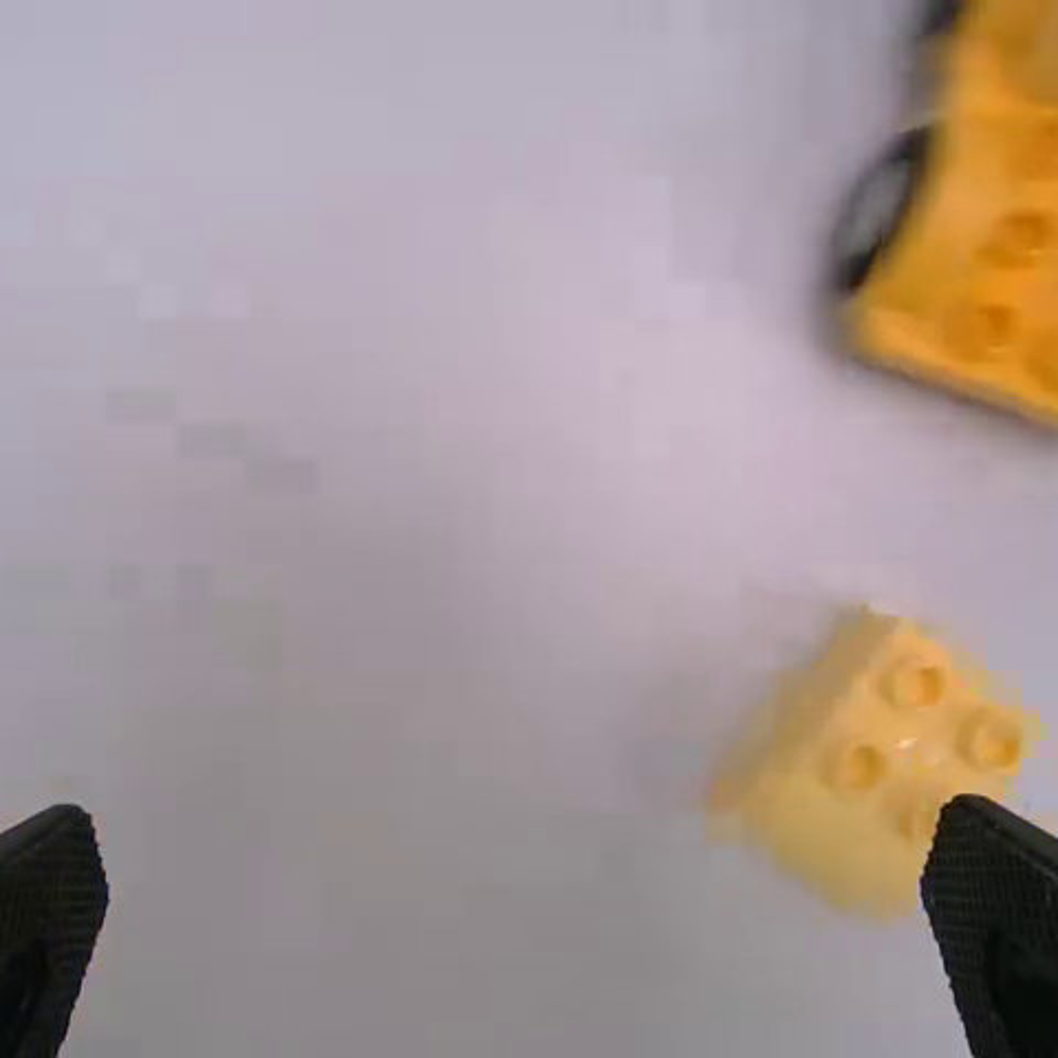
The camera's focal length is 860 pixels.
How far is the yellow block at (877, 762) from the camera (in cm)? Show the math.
True span ≈ 4.6 cm
Edges: (793, 872), (958, 659)
Span in pixels = √((958 − 793)² + (872 − 659)²) = 269 px
Depth = focal length × true span ÷ span in pixels = 860 × 4.6 ÷ 269 = 14.7 cm
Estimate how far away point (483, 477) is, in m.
0.16
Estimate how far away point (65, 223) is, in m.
0.16
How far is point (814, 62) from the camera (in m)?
0.16
